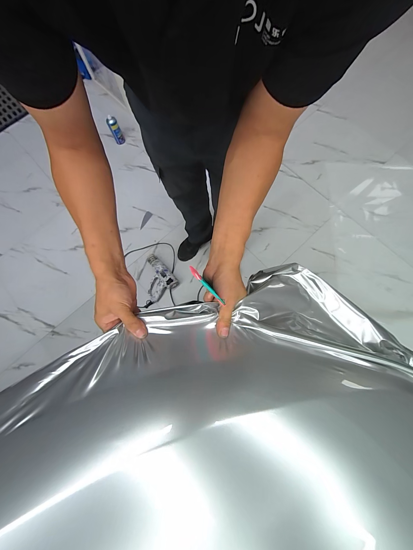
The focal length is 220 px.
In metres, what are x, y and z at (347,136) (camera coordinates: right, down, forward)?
(0.972, -0.958, 1.517)

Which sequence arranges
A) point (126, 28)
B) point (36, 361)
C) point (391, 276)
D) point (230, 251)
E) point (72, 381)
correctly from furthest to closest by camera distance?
point (391, 276)
point (36, 361)
point (72, 381)
point (230, 251)
point (126, 28)

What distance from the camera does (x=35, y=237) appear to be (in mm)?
1404

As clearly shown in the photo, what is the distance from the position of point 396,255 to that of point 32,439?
179.2cm

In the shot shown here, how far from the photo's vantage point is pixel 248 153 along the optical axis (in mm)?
355

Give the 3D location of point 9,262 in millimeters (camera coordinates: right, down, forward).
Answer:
(-1219, -75, 1365)

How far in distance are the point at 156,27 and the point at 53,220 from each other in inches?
60.81

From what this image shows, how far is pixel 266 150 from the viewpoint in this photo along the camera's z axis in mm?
349

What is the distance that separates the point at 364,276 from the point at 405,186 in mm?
766

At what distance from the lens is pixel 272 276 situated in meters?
0.461

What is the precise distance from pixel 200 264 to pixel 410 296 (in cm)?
119.6

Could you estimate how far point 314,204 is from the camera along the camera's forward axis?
54.71 inches

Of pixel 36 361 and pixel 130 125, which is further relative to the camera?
pixel 130 125

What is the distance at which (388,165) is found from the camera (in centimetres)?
148.1

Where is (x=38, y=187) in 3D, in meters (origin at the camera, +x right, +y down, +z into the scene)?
(-1.174, -0.612, 1.537)

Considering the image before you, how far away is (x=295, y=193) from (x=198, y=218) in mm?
742

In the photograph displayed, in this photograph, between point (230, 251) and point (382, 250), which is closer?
point (230, 251)

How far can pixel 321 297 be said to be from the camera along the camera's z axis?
18.24 inches

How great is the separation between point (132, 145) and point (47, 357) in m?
1.392

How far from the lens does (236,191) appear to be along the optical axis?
37.1 cm

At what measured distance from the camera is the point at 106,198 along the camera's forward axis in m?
0.388

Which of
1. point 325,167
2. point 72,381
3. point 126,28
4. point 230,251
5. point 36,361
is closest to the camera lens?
point 126,28

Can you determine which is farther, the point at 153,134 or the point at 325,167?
the point at 325,167
